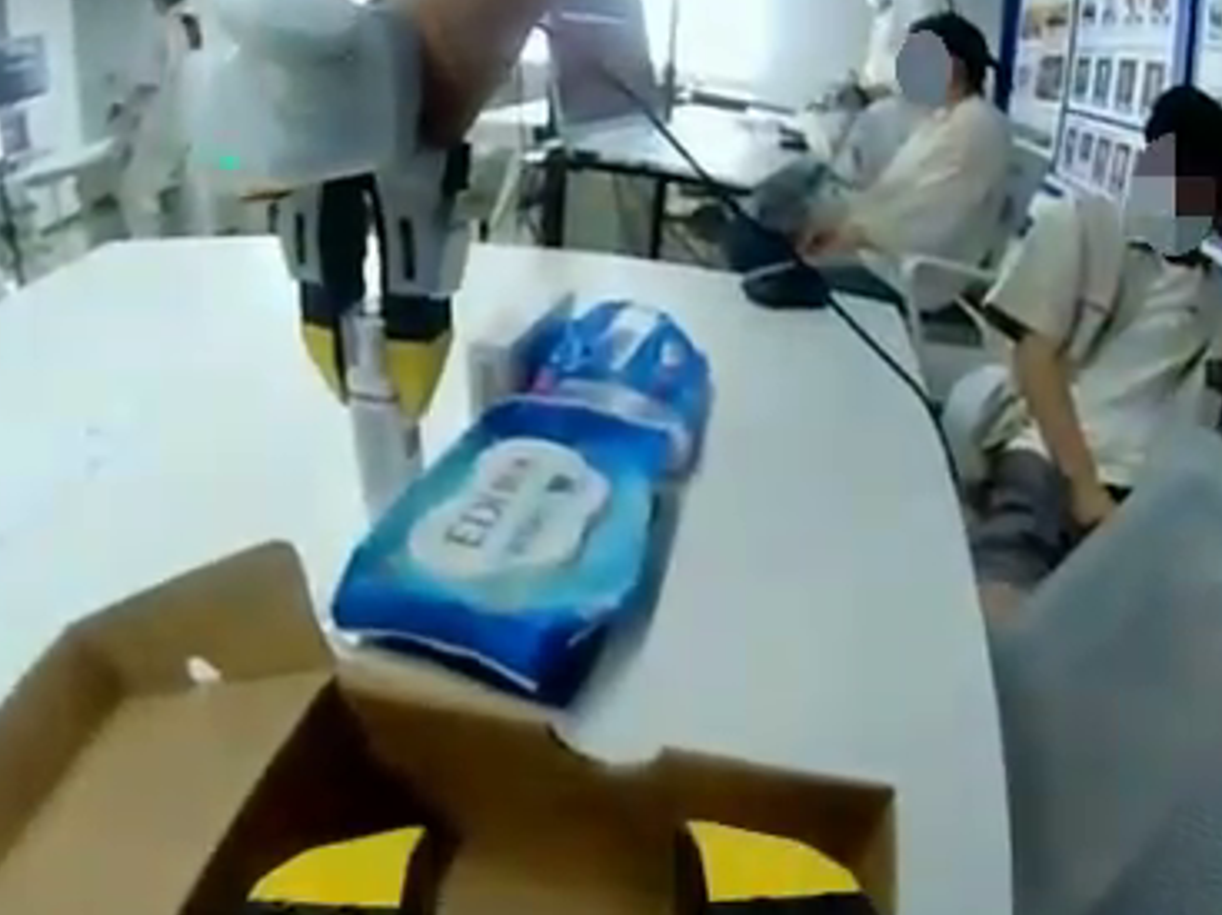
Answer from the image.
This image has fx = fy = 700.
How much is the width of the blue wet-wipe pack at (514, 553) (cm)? Something like 12.1 cm.
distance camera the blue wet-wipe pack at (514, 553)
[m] I'd say 0.301 m.
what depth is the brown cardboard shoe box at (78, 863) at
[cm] Its depth is about 16.0 cm.
